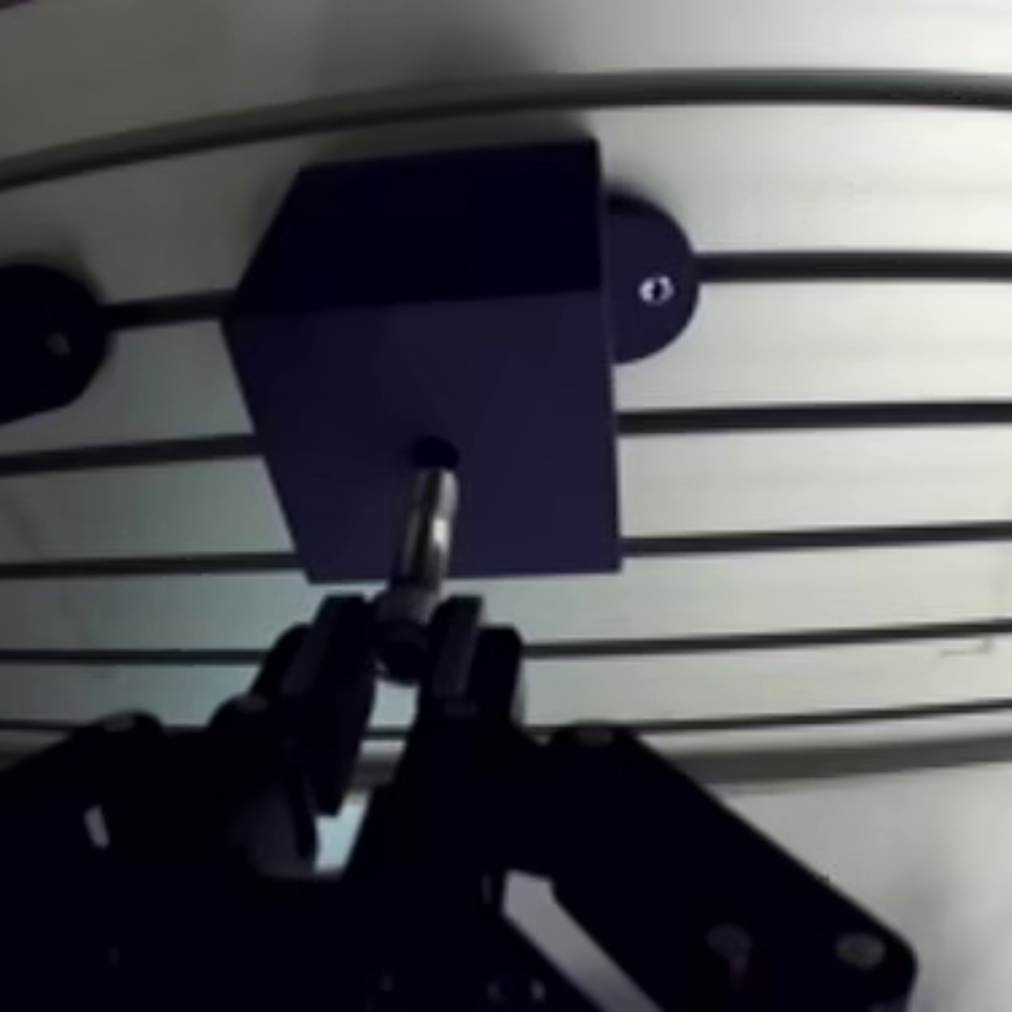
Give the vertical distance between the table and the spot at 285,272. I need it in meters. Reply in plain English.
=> It's 0.053 meters up.
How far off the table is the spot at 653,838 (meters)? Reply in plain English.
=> It's 0.175 meters up.
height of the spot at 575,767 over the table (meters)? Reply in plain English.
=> Its height is 0.162 meters.
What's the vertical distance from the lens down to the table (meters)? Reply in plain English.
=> It's 0.230 meters up.
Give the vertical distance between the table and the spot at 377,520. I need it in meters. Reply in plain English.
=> Its height is 0.071 meters.
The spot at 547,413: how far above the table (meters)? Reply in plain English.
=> It's 0.070 meters up.
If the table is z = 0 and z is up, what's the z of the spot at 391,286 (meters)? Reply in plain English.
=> It's 0.062 meters up.
